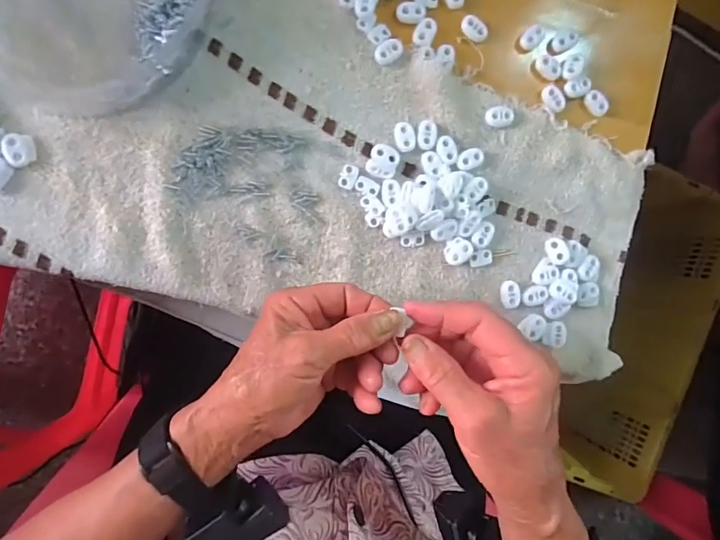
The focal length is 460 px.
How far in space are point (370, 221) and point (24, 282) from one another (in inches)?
26.76

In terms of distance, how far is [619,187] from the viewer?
397mm

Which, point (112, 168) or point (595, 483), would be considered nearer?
point (112, 168)

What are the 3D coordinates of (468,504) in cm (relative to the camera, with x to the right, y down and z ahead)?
(7.6, 16.7, 33.3)

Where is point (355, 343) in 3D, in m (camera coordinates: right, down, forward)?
(-0.003, 0.043, 0.272)

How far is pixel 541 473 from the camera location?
259mm

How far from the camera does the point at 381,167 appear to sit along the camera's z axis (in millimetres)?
345

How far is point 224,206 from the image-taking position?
32.9cm

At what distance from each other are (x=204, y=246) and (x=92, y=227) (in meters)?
0.08

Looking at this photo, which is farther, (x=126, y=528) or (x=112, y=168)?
(x=112, y=168)

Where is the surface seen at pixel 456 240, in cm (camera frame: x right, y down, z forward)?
(7.4, -2.3, 36.4)

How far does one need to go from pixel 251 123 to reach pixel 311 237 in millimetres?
94

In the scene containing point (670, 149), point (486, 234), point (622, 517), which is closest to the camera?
point (486, 234)

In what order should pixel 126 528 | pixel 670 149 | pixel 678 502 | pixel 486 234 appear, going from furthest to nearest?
pixel 670 149
pixel 678 502
pixel 486 234
pixel 126 528

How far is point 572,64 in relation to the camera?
38.1 cm

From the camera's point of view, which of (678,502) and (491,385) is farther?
(678,502)

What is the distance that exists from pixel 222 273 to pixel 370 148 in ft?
0.48

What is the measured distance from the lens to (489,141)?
371 millimetres

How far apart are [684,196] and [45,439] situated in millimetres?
954

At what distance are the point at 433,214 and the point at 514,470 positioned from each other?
17.9 centimetres

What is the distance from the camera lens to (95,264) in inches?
12.18

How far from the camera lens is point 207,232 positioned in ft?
1.08

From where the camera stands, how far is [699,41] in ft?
3.35
